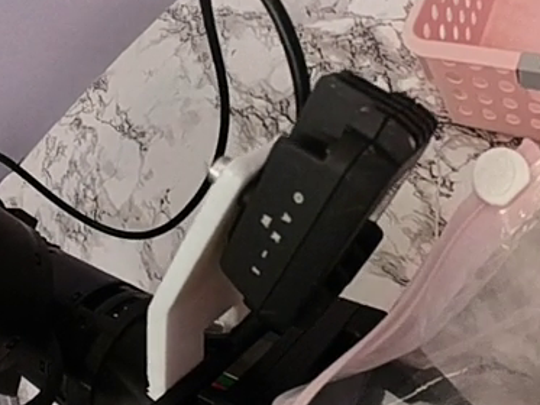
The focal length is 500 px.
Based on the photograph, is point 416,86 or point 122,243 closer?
point 416,86

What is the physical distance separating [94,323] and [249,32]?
359mm

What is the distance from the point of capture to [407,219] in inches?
11.25

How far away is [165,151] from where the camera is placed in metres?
0.43

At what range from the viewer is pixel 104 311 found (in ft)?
0.52

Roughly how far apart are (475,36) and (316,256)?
0.901 feet

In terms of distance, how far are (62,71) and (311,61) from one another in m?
0.38

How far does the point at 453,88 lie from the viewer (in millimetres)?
246

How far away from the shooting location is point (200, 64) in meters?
0.47

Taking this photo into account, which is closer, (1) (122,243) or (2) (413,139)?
(2) (413,139)

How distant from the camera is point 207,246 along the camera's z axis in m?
0.10

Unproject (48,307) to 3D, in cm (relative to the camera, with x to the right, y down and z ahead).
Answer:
(-7.3, 3.5, 15.2)

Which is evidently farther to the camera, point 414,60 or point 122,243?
point 122,243

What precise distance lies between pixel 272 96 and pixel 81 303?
0.27 meters

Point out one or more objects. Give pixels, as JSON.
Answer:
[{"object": "pink zip strip", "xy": [410, 314]}]

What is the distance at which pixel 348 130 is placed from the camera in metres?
0.09

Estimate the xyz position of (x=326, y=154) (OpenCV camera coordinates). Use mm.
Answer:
(10, -9, 89)

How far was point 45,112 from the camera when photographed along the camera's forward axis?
0.62 meters
